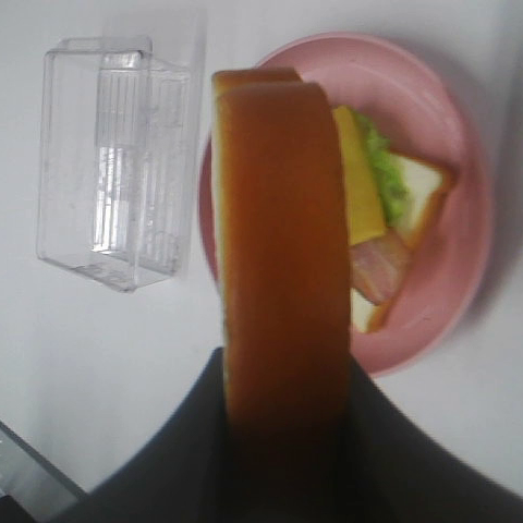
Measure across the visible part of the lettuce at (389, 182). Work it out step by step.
Real size ≈ 6.0 cm
Edge pixels: (371, 119), (400, 216)
Size in the image = √((400 - 371)² + (216 - 119)²) = 101 px
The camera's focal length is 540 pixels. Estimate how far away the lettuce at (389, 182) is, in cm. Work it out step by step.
Depth = focal length · real size / size in the image = 540 · 6.0 / 101 = 32.1 cm
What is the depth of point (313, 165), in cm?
7.8
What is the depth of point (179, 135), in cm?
44.6
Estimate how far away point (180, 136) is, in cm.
44.5
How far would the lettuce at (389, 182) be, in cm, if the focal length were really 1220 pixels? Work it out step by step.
Depth = focal length · real size / size in the image = 1220 · 6.0 / 101 = 72.5 cm
